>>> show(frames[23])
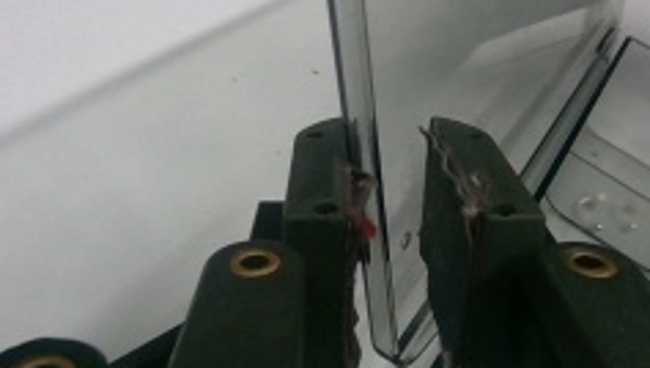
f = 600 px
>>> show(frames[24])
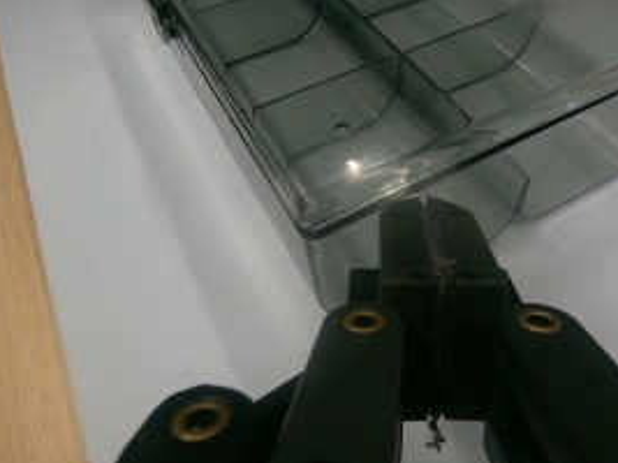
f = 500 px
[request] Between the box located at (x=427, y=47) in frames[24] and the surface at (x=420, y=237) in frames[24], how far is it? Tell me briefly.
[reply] Approximately 14 centimeters.
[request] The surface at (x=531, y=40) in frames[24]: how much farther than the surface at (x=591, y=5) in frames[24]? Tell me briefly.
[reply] By about 3 centimeters.
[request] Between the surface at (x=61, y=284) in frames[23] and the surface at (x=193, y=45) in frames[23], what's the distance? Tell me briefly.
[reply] About 11 centimeters apart.
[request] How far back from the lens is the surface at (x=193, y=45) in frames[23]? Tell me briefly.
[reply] I'd say 22 centimeters.
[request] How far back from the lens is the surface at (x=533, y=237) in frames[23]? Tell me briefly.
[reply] Depth: 8 centimeters.
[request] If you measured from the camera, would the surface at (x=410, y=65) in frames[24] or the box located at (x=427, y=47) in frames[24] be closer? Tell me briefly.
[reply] Should be the surface at (x=410, y=65) in frames[24].
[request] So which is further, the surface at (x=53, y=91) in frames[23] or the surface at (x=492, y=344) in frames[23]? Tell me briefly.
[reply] Looks like the surface at (x=53, y=91) in frames[23].
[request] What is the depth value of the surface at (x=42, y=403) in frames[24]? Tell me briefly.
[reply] About 14 centimeters.
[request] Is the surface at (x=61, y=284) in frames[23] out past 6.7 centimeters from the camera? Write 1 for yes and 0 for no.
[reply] 1
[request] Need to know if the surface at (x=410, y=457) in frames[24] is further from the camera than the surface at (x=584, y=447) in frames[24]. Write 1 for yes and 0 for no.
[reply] 1
